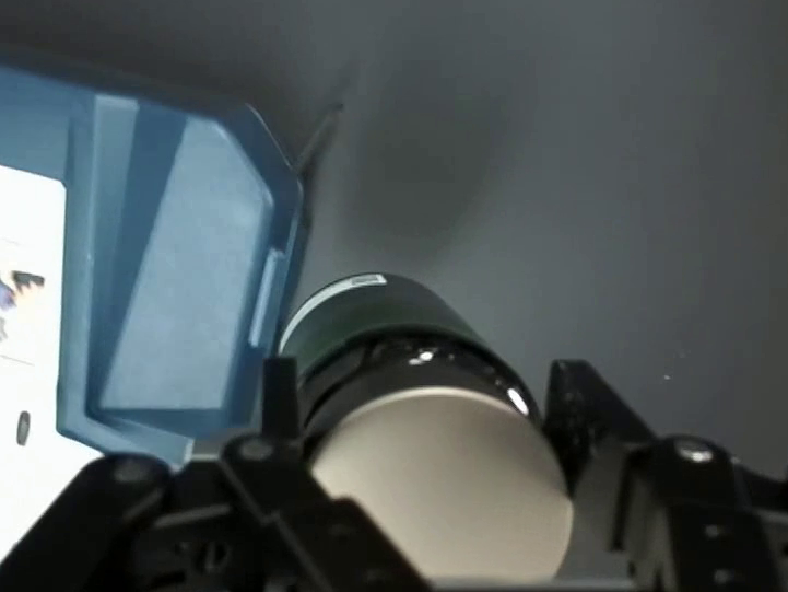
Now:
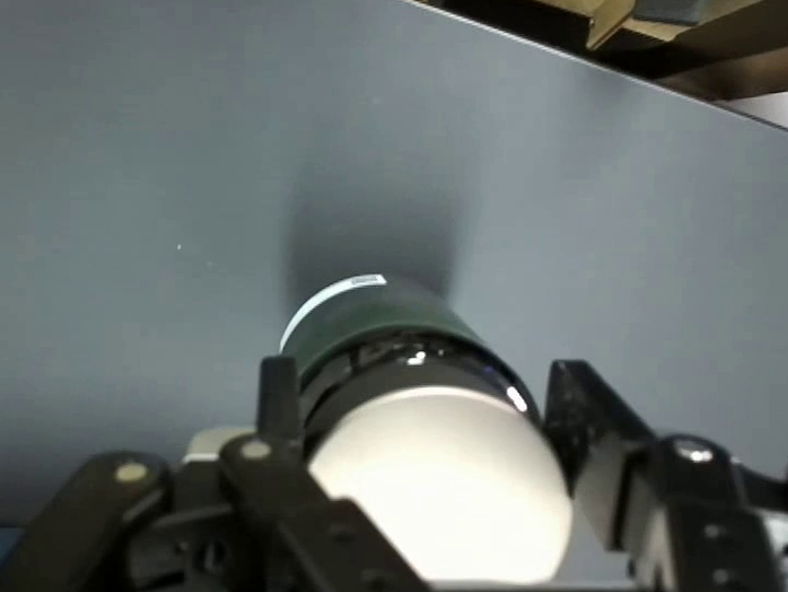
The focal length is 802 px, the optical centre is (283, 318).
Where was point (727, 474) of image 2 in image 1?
on the gripper
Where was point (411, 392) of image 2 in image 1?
moved
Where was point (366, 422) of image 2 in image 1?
moved
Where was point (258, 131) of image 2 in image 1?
out of view
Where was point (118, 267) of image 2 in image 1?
out of view
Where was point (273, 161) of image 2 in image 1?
out of view
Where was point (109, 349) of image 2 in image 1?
out of view
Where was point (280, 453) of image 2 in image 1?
on the gripper
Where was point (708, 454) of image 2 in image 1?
on the gripper
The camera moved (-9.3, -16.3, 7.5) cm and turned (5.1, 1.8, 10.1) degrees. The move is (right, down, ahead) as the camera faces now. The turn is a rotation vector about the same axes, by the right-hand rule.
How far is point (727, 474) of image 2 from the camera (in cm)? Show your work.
Match in image 1: it moves with the camera, so can't triangulate
Depth ≈ 11.8 cm
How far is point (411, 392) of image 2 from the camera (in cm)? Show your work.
Match in image 1: it moved, so can't triangulate
Depth ≈ 15.1 cm
